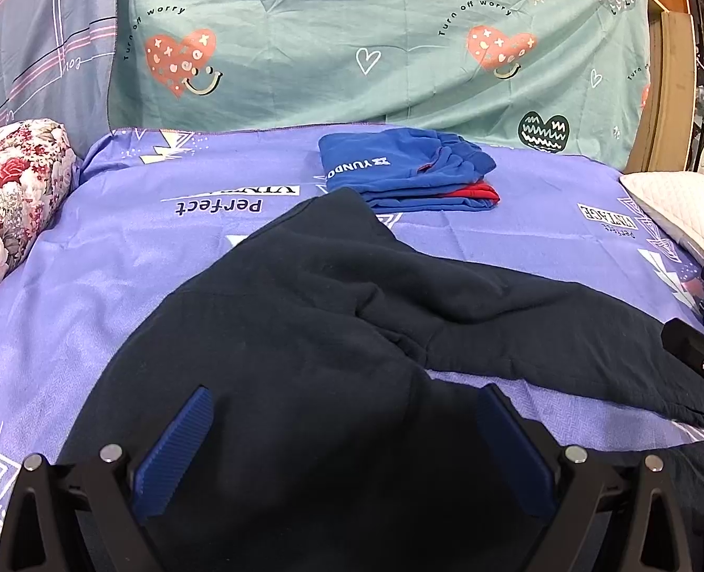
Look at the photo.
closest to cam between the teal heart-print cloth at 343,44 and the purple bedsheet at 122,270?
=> The purple bedsheet
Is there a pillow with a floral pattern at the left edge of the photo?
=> Yes, a pillow with a red and white floral pattern is at the left edge.
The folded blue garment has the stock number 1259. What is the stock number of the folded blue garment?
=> The stock number of the folded blue garment is 1259.
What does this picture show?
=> A gripper is held over a dark garment spread on a purple sheet, with a folded blue garment behind it and a teal heart-print cloth in the background.
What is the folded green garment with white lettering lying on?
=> The folded garment with white lettering is blue, not green, and it lies on the purple sheet.
